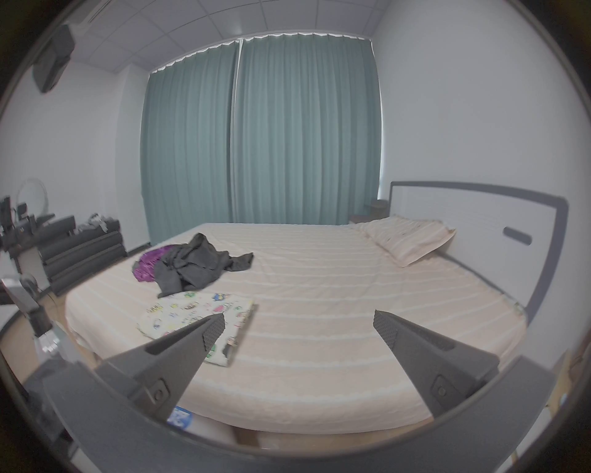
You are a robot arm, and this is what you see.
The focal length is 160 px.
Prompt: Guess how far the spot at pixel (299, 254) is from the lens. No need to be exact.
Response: about 85 centimetres

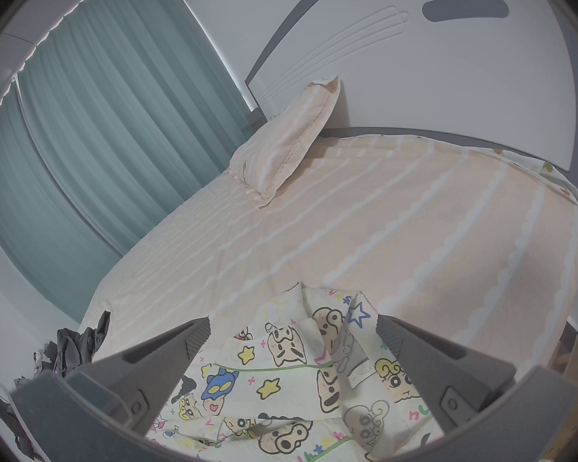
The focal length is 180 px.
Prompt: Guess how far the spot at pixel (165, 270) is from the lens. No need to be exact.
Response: about 47 centimetres

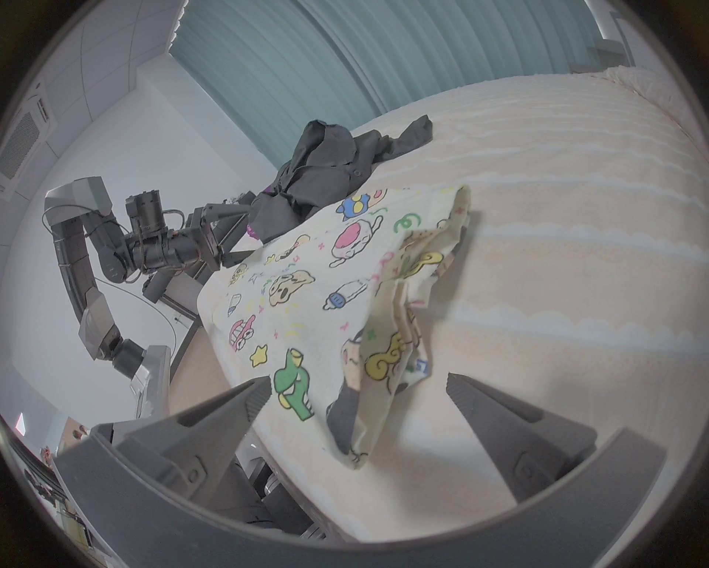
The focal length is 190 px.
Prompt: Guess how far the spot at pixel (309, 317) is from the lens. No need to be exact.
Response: about 13 centimetres

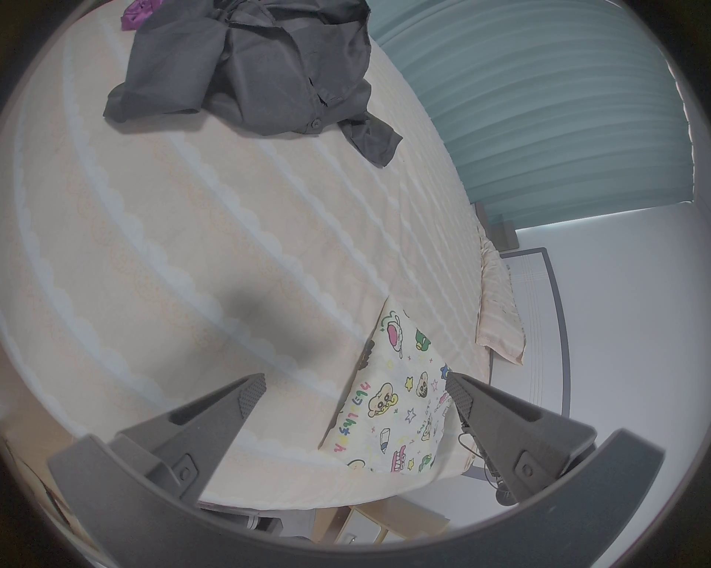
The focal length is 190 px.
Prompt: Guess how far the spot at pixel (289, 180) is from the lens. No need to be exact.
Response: about 19 centimetres

